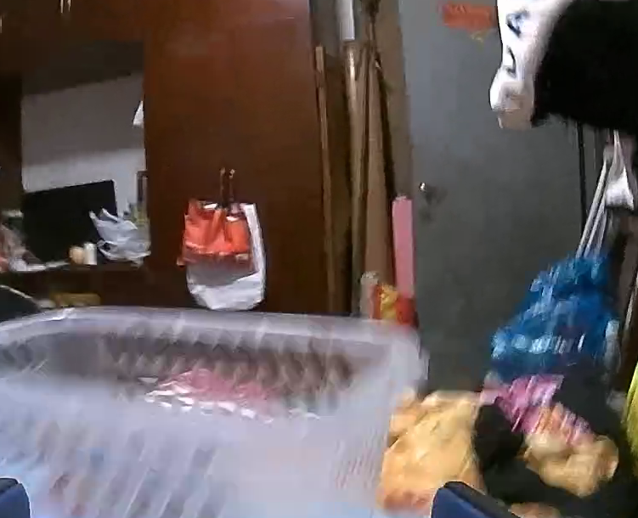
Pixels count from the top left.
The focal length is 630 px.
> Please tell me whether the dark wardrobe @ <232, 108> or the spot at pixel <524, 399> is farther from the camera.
dark wardrobe @ <232, 108>
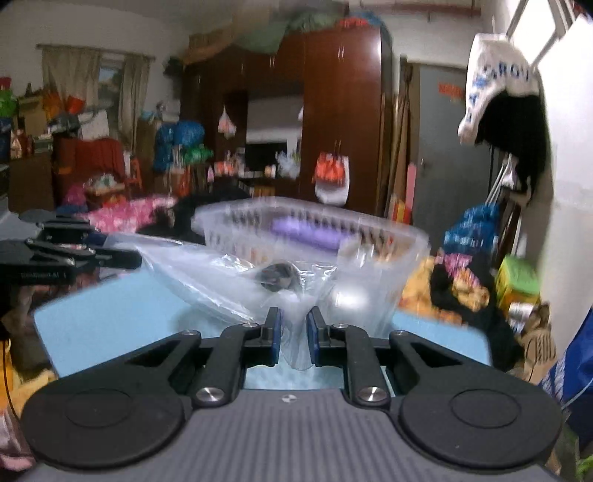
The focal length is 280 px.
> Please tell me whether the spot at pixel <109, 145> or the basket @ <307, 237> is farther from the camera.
spot at pixel <109, 145>
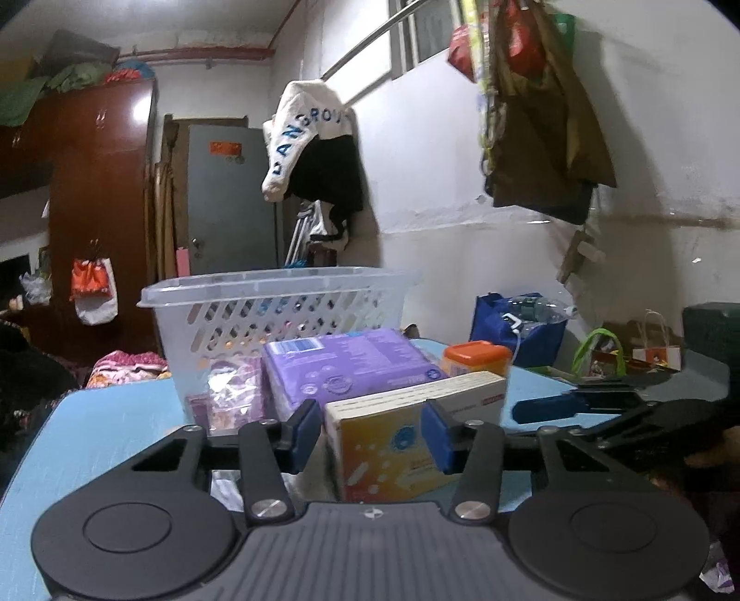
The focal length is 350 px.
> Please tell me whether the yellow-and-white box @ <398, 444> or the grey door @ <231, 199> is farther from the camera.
grey door
